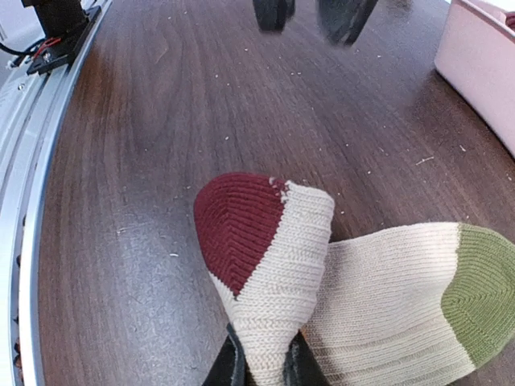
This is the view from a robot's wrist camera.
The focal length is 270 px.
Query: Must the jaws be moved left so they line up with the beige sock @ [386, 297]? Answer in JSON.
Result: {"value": false}
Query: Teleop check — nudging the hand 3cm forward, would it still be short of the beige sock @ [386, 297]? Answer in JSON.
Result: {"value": false}
